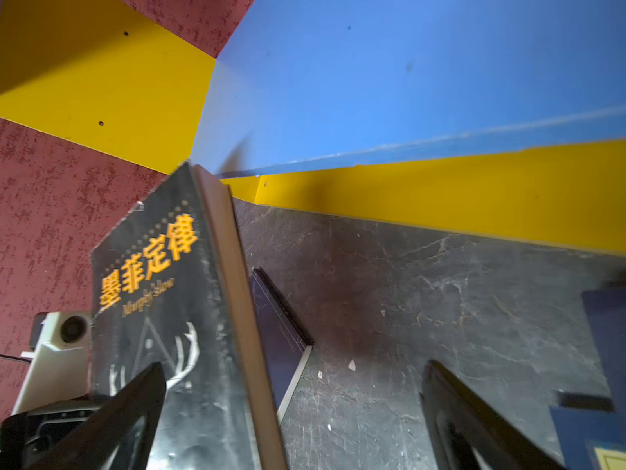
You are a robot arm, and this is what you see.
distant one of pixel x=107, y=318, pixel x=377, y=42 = Pixel x=107, y=318
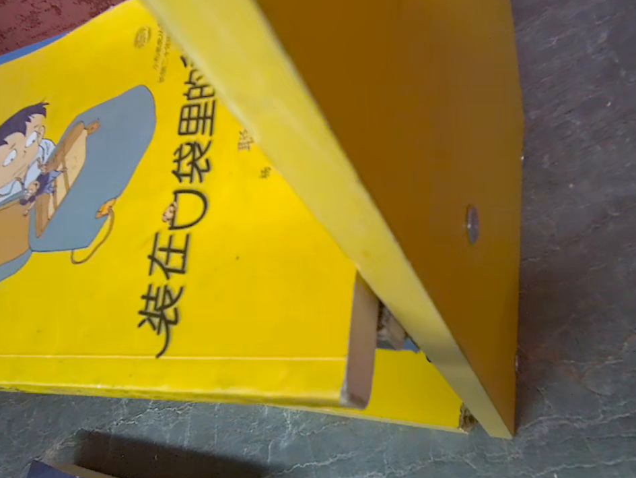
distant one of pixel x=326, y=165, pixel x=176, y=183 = Pixel x=176, y=183
